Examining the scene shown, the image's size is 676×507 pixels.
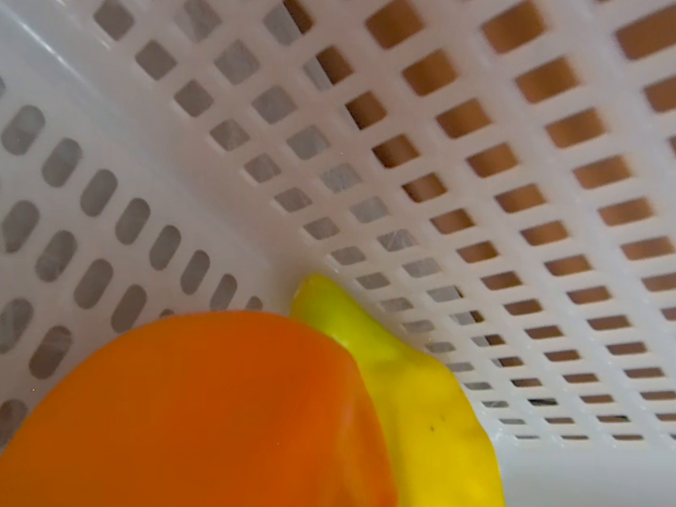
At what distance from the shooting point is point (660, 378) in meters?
0.14

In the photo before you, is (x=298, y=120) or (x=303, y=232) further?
(x=303, y=232)

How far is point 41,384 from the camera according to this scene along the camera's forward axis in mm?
98

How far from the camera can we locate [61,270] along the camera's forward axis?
0.10 m

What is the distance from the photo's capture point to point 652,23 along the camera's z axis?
80 mm

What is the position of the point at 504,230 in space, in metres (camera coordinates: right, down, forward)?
(0.031, -0.004, 0.115)

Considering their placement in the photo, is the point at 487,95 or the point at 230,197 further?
the point at 230,197

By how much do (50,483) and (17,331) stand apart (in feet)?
0.13

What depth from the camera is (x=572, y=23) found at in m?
0.08

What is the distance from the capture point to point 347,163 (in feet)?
0.36

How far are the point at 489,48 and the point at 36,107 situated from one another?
8.1 cm

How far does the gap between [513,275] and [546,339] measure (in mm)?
24

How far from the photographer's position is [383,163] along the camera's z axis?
0.358 ft

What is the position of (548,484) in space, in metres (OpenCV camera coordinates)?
(0.065, 0.069, 0.189)

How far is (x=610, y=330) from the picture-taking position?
0.13 meters

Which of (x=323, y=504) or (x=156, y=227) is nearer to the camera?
(x=323, y=504)

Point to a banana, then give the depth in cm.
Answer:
(438,453), 13.9 cm
